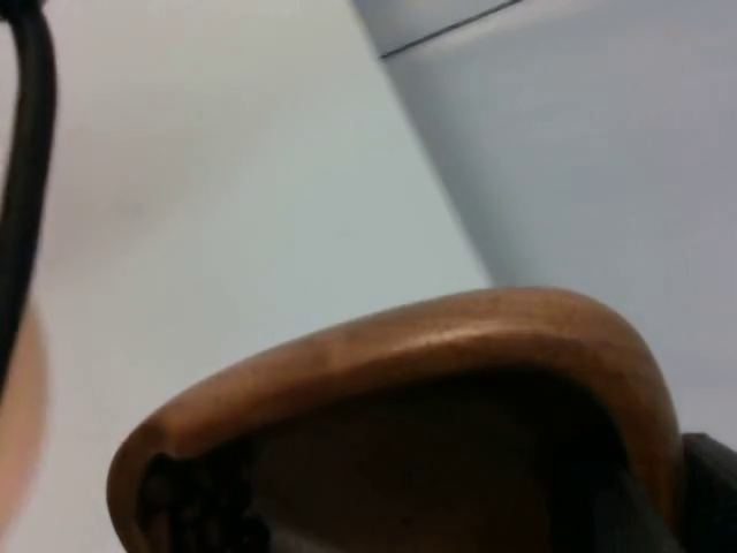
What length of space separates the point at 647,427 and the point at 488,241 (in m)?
0.500

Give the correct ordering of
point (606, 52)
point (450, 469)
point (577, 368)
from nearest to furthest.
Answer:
point (577, 368) → point (450, 469) → point (606, 52)

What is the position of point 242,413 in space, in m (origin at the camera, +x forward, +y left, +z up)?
(0.104, 0.019, -0.017)

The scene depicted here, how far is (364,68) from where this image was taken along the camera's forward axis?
49.7cm

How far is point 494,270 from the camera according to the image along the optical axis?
0.607 metres

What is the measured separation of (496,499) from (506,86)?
1.364ft

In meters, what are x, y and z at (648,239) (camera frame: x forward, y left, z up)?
(0.501, -0.200, 0.041)

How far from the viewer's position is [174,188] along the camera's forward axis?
389 mm

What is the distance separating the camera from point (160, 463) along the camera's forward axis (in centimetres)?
11.6

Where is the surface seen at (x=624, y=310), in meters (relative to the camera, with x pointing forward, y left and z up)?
(0.552, -0.201, -0.011)

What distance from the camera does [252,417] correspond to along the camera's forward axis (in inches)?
4.12

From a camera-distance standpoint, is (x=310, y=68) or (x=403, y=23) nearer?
(x=310, y=68)

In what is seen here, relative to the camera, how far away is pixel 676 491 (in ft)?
0.360

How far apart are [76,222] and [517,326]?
303mm

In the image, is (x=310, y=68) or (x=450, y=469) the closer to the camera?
(x=450, y=469)

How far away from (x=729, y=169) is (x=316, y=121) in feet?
0.874

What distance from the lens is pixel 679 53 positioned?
0.427 m

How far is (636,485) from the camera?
98 mm

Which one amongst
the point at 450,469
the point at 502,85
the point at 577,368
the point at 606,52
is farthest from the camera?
the point at 502,85

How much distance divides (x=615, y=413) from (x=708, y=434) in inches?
21.46

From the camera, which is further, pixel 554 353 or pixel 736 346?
pixel 736 346

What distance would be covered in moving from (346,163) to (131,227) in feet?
0.532

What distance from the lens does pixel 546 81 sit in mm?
475
